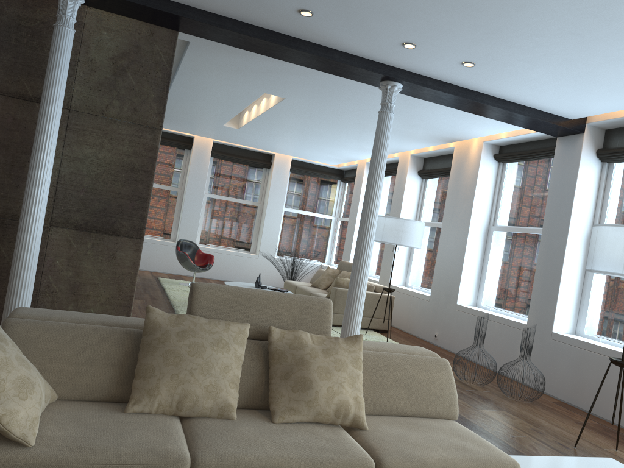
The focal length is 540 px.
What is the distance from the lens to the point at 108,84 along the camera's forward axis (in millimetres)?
4707

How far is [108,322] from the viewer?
104 inches

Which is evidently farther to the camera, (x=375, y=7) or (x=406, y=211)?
(x=406, y=211)

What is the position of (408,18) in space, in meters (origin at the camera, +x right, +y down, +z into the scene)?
(0.72, -1.61, 4.03)

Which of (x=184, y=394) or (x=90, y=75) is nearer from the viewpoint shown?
(x=184, y=394)

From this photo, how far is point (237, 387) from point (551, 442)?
2905 millimetres

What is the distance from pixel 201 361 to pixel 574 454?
3.07 m

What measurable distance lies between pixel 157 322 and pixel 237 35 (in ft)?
9.98

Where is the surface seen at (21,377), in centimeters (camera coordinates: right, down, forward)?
(-107, 53, 199)

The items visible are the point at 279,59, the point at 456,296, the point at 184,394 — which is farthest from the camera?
the point at 456,296

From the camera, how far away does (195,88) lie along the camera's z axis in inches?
287

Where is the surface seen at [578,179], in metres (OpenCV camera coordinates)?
(2.94, -0.60, 5.96)

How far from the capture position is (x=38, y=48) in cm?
451

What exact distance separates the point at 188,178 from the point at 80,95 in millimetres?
6998

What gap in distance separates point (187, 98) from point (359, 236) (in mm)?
4083

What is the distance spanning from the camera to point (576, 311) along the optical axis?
19.8 feet

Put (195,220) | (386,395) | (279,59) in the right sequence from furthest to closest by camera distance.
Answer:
(195,220) > (279,59) > (386,395)

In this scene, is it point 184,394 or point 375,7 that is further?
point 375,7

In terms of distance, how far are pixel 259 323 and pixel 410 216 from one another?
7149 mm

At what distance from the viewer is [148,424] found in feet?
7.33

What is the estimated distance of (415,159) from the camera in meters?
9.60

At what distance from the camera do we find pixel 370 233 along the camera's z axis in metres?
5.28

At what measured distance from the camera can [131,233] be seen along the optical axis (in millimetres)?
4831
